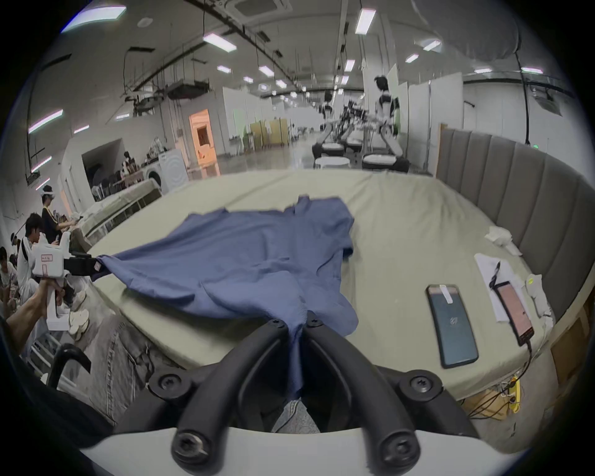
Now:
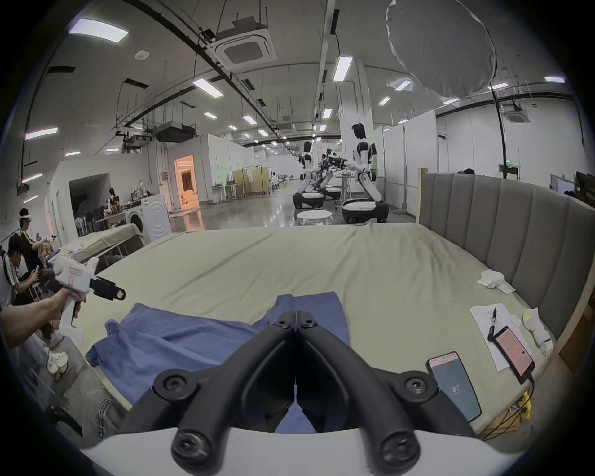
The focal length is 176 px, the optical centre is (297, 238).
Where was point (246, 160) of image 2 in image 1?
[264, 111]
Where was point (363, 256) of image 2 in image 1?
[375, 195]
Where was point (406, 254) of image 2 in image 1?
[417, 198]
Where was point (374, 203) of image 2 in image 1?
[394, 157]
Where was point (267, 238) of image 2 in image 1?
[284, 177]
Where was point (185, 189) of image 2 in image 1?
[201, 144]
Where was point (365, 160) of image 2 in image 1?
[387, 113]
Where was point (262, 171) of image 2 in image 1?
[280, 122]
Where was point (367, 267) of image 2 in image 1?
[378, 203]
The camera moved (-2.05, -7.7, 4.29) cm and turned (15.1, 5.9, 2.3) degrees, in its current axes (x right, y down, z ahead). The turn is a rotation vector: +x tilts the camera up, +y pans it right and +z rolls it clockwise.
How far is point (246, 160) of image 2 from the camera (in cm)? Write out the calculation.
In image 1: (264, 111)
Lens distortion: too large to triangulate
Depth ~ 712.0 cm
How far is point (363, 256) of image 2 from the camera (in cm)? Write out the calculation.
In image 1: (375, 195)
Lens distortion: too large to triangulate
Depth ~ 66.3 cm
